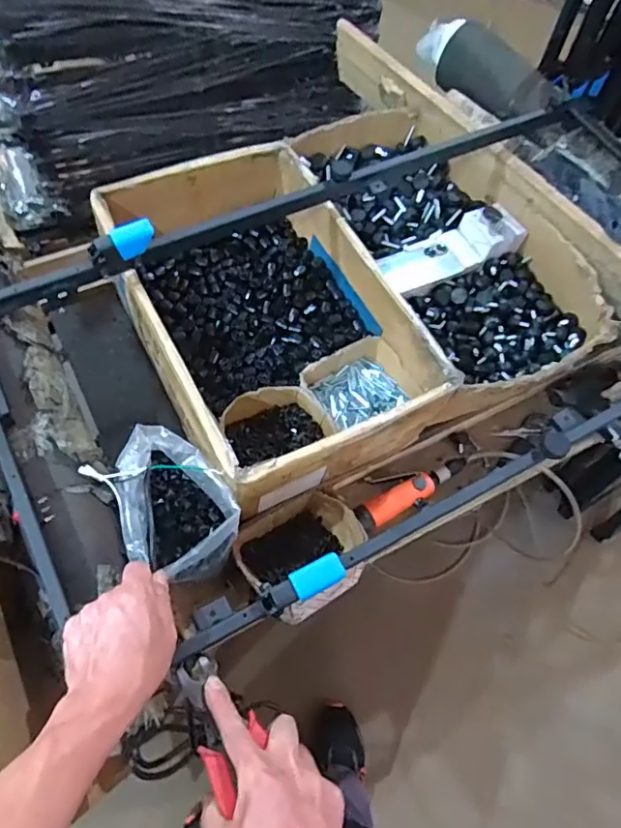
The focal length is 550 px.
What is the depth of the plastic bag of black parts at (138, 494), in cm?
69.1
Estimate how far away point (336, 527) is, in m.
0.743
